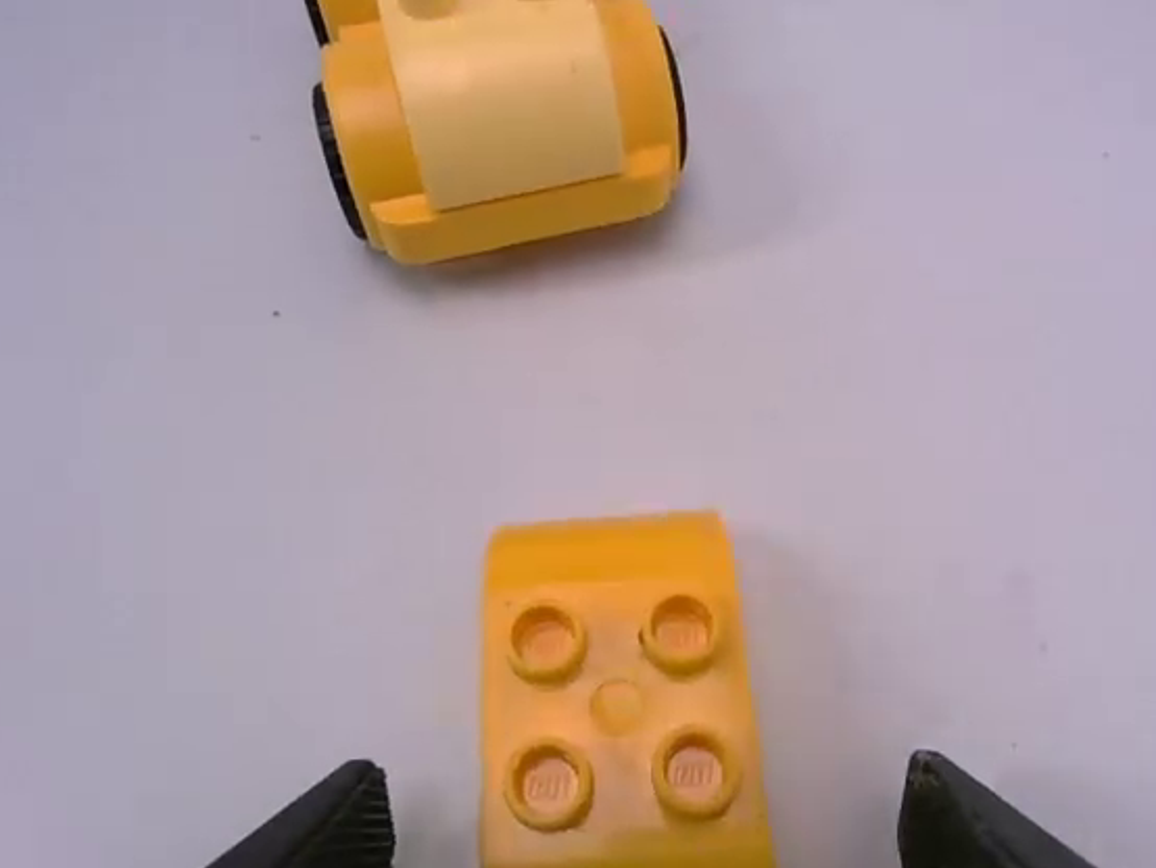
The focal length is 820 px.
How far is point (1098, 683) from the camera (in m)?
0.12
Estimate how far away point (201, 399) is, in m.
0.14
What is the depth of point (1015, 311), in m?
0.15
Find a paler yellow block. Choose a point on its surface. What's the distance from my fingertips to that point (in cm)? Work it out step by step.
Where the fingertips would meet: at (642, 802), depth ≈ 9.5 cm
Paler yellow block: at (627, 848), depth ≈ 8.4 cm
Ahead = object depth - fingertip depth = 8.4 - 9.5 = -1.1 cm
Right of the fingertips ≈ -0.2 cm
Down from the fingertips ≈ 0.1 cm
Distance = √(ahead² + right² + down²) = √((-1.1)² + (-0.2)² + 0.1²) = 1.1 cm
